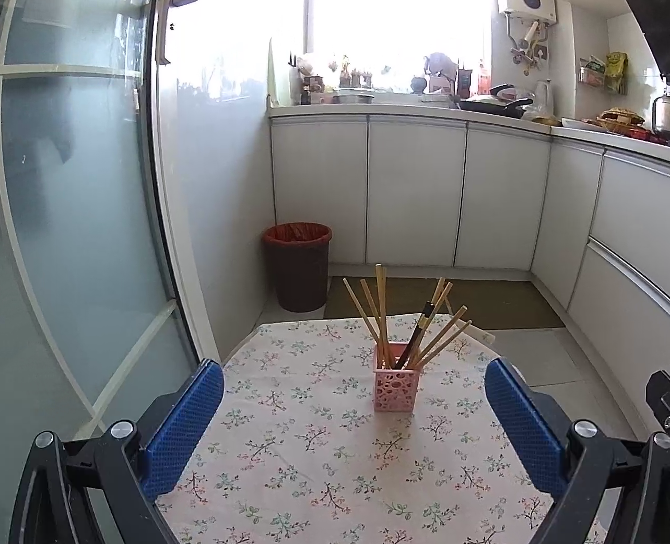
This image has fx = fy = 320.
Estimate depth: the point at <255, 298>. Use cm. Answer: It's about 118.3 centimetres away.
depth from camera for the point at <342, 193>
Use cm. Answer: About 130.7 centimetres.
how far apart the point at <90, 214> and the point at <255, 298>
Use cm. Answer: Best guess: 90.0 centimetres.
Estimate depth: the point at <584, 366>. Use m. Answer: Depth: 0.848 metres.
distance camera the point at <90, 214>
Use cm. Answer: Close to 29.8 centimetres.
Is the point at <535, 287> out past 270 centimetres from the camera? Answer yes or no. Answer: no
